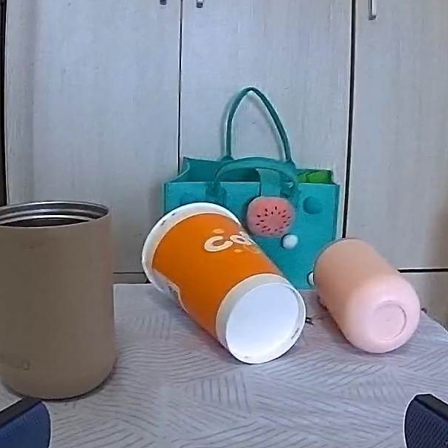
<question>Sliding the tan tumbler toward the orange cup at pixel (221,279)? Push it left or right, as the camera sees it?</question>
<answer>right</answer>
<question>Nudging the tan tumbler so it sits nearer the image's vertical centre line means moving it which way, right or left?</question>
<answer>right</answer>
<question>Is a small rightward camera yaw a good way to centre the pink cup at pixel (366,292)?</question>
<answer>yes</answer>
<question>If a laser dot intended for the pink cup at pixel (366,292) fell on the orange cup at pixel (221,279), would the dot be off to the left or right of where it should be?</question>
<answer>left</answer>
